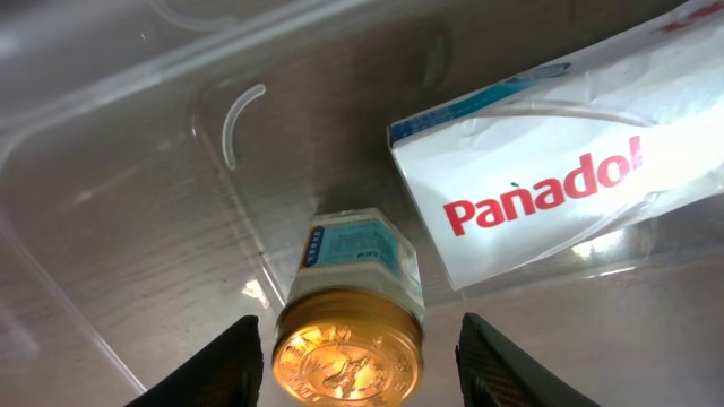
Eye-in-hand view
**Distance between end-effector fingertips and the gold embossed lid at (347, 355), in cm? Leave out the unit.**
1.6

